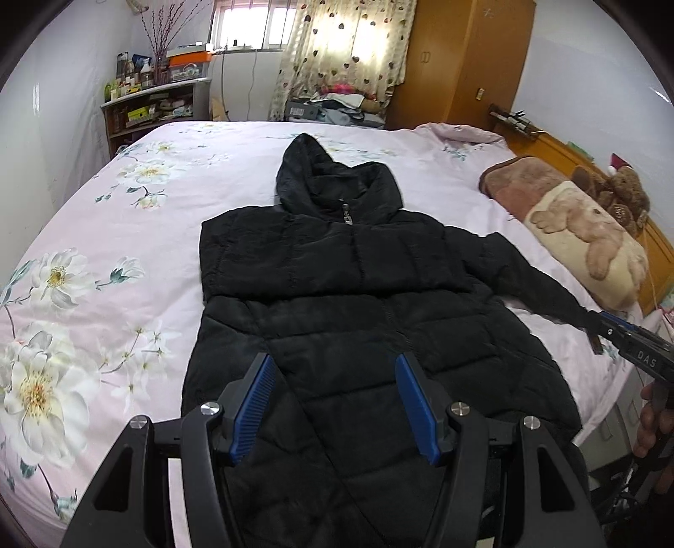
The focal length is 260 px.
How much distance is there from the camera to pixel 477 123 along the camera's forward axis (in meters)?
1.169

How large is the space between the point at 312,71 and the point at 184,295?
188.9cm

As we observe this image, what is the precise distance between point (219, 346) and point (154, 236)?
267 millimetres

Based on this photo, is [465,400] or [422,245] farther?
[422,245]

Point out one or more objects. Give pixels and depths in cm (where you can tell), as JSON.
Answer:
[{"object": "black hooded puffer jacket", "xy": [350, 291], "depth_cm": 32.5}, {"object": "cluttered shelf", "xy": [156, 101], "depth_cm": 105.7}, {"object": "pink floral sheet", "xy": [105, 261]}, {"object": "wardrobe", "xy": [455, 63]}]

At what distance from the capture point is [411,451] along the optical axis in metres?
0.199

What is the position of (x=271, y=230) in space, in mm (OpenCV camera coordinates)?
(-85, -81, 345)

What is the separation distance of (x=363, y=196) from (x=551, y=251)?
60.7 centimetres

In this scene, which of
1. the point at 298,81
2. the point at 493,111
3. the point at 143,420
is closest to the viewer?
the point at 143,420

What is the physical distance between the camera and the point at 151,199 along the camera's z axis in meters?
0.415

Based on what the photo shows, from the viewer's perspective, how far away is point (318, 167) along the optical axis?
56.3cm

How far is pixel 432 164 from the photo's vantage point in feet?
2.792

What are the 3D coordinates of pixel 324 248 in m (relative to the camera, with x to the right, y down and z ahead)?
(-0.012, -0.055, 0.344)

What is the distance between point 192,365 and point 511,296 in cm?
52.9

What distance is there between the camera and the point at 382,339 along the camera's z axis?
0.928ft

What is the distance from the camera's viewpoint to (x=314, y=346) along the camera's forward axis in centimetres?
25.8

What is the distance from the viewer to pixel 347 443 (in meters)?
0.201

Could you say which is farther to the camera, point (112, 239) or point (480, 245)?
point (480, 245)
